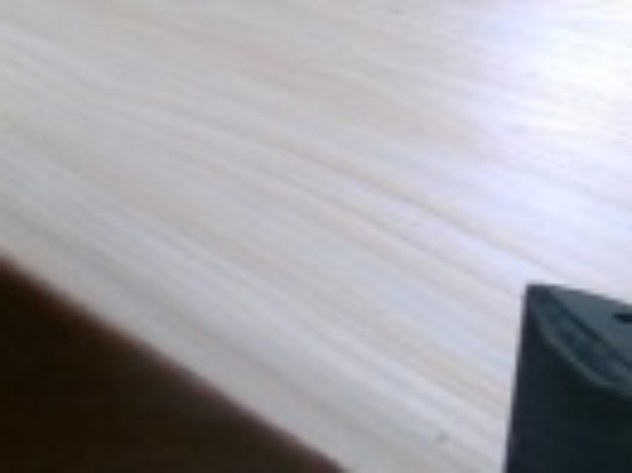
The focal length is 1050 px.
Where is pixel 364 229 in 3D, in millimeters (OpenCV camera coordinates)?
(14, -2, 336)

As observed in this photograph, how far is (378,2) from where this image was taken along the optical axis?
0.454 metres

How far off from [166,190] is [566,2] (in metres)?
0.177

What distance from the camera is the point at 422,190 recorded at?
349mm

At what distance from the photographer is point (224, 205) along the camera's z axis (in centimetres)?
35.5

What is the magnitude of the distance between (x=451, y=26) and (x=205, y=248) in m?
0.153

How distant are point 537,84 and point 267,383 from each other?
0.540ft

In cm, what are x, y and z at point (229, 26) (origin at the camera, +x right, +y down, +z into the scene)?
(-3.9, -8.9, 45.5)

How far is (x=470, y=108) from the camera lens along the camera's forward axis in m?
0.382

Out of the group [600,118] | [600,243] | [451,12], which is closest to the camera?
[600,243]

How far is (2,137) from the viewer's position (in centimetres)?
40.9

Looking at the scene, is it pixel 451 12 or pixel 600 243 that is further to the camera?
pixel 451 12

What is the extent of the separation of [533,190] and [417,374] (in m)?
0.085

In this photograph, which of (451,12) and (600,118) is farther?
(451,12)

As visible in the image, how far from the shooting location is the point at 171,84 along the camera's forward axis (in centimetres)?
42.5

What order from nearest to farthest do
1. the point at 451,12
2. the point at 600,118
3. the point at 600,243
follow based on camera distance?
the point at 600,243, the point at 600,118, the point at 451,12

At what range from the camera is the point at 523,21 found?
1.396 ft

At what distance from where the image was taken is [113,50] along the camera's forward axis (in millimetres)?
454

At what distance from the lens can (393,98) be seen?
0.394 m

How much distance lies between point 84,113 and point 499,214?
0.174m

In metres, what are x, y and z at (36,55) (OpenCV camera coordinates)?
(-0.125, -0.081, 0.460)

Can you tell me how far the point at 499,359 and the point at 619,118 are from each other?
11.8cm
